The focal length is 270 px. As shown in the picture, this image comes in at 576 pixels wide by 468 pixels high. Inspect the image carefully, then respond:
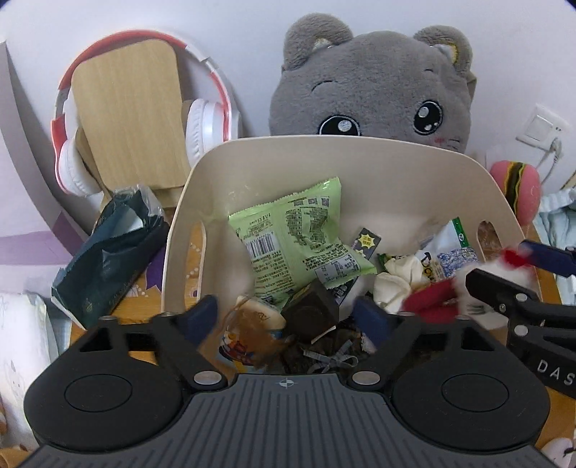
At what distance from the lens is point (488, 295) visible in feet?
0.402

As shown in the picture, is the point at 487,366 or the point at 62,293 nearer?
the point at 487,366

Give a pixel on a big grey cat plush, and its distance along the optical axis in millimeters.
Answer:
(371, 83), 212 millimeters

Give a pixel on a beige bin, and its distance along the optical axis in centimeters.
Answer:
[324,140], 22.6 centimeters

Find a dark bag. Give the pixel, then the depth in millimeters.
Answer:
(108, 259), 230 millimeters

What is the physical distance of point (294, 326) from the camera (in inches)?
7.38

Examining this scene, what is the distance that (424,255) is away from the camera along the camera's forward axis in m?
0.229

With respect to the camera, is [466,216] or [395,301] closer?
[395,301]

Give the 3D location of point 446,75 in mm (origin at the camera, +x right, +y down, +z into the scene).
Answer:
(173, -175, 216)

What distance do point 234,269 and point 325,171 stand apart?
0.137 m

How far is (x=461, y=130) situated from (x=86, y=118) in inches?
17.44

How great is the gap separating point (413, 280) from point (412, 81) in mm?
191

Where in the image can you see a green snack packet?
(299, 238)

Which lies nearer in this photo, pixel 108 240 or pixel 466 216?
pixel 108 240

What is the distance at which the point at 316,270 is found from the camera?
219 millimetres

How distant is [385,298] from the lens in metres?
0.203

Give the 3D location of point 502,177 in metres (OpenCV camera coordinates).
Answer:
(0.290, -0.079, 0.272)

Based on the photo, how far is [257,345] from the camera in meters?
0.191

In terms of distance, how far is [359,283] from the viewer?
0.225m

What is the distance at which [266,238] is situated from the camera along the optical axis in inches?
9.09

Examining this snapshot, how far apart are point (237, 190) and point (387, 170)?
0.499 feet
